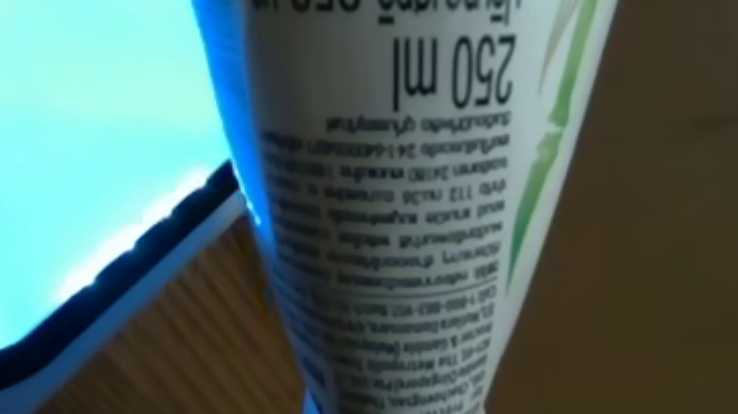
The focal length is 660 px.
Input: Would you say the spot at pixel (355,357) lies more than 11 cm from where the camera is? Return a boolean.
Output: False
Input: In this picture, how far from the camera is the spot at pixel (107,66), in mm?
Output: Approx. 112 mm
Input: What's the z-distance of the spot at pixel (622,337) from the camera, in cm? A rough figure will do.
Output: Approx. 26 cm
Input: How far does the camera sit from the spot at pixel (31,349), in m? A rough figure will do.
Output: Approx. 0.11 m
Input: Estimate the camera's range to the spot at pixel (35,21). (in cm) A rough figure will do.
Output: Approx. 10 cm
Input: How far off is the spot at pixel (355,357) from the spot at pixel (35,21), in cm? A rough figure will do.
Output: Approx. 8 cm
